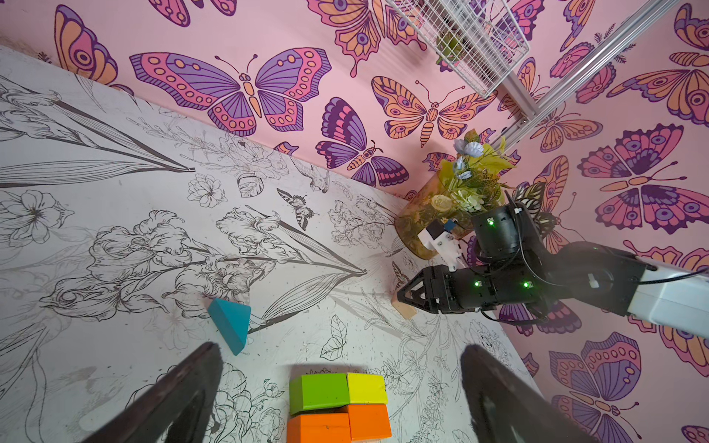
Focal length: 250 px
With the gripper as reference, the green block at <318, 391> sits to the left.
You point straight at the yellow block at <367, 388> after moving three centimetres to the right and twenty-three centimetres down.
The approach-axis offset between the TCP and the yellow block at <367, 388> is twelve centimetres.
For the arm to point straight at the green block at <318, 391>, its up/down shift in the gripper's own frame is nineteen centimetres down.
